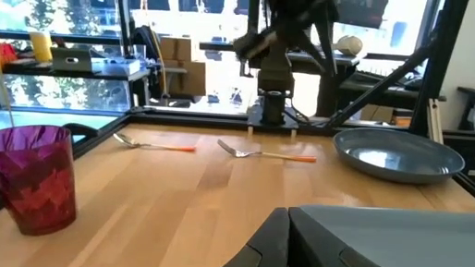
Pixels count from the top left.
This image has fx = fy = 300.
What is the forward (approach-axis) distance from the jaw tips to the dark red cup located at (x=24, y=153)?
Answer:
0.206 metres
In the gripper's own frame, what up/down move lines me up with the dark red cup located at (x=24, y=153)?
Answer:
0.037 metres down
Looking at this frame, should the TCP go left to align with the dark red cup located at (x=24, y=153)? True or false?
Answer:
true
